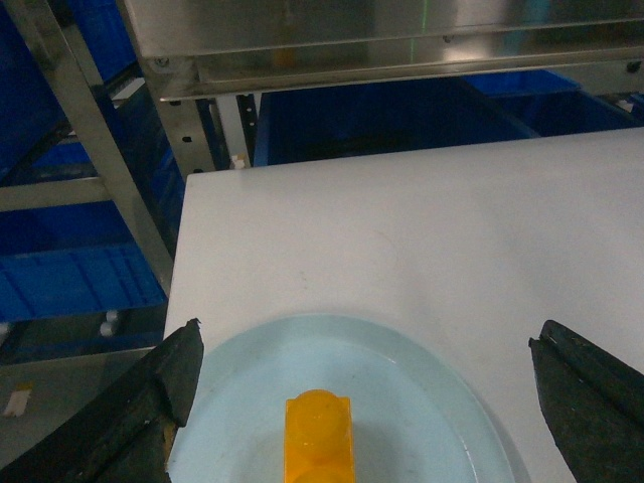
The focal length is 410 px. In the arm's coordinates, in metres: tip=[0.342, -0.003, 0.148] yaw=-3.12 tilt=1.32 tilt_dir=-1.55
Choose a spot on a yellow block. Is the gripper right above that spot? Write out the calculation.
Yellow block: pixel (316, 438)
Where the gripper would land: (362, 468)
Gap right in the image ≈ -0.019 m
Gap up in the image ≈ 0.008 m
Image right, in the arm's axes = (cos(yaw), sin(yaw)) = (cos(-3.12), sin(-3.12)) = (-1.000, -0.022)
Image up, in the arm's axes = (-sin(yaw), cos(yaw)) = (0.022, -1.000)
Move = gap right · image right + gap up · image up = -0.019 · (-1.000, -0.022) + 0.008 · (0.022, -1.000) = (0.019, -0.008) m
Target = tip + move = (0.342, -0.003) + (0.019, -0.008) = (0.361, -0.011) m
Length of the move = √(0.019² + (-0.008)²) = 0.021 m
Lined up (within 0.02 m)? 0.021 ≥ 0.02, so no
